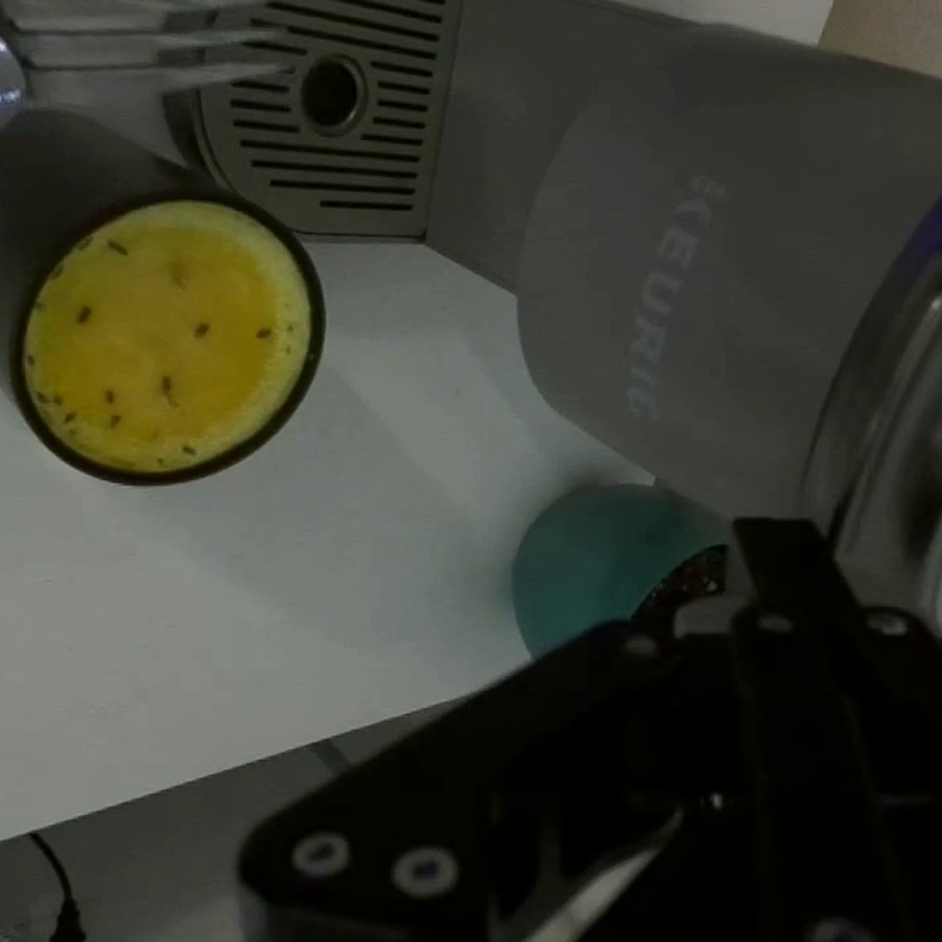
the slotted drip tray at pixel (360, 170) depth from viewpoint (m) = 0.38
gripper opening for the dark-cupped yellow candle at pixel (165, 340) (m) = 0.08
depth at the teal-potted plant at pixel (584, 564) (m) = 0.57
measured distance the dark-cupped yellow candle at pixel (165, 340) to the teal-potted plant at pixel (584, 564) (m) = 0.33
